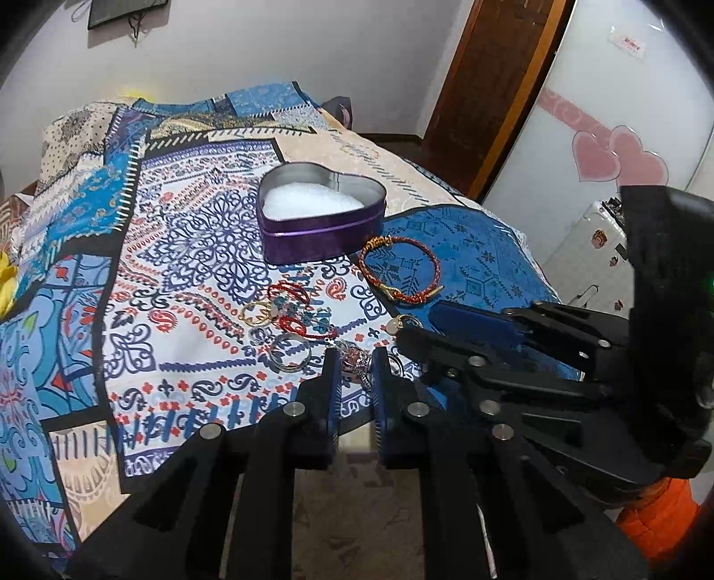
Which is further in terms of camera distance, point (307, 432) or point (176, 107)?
point (176, 107)

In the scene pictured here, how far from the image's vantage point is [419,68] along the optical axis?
58.09 inches

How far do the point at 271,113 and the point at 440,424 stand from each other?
29.17 inches

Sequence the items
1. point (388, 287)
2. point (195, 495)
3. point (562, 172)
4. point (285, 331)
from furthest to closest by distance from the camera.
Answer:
point (562, 172), point (388, 287), point (285, 331), point (195, 495)

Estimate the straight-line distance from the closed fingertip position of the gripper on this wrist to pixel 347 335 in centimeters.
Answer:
2.3

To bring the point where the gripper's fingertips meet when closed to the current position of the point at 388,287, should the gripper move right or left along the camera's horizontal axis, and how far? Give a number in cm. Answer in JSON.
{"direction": "right", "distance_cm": 2.0}

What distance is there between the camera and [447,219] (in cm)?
23.9

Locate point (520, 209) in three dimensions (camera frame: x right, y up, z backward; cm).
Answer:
(72.2, 34.4, -102.2)

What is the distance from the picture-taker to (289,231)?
0.166 meters

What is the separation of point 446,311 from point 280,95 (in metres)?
0.757

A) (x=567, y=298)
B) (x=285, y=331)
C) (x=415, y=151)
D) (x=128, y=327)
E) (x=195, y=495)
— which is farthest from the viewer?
(x=415, y=151)

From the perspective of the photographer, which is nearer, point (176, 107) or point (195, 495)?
point (195, 495)

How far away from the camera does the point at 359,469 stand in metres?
0.098

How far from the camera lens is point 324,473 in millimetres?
93

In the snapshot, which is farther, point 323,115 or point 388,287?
point 323,115

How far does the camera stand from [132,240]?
0.506 ft

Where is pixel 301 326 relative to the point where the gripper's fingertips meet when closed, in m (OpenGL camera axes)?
(-0.031, 0.013, -0.020)

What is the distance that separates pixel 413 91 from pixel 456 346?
217.5 centimetres

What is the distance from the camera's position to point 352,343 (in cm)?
14.8

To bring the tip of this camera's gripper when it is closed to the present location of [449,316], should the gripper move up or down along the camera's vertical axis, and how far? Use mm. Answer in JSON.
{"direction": "up", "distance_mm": 19}

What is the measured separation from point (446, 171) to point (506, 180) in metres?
0.954

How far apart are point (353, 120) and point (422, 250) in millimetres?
1821

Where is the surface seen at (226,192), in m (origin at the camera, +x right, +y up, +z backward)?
(-0.121, 0.089, -0.224)

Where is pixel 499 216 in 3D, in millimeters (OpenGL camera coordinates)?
(668, 335, -1138)

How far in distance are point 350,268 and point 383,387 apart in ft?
0.344

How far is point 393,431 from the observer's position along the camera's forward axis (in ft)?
0.237

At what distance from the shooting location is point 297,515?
3.02 inches
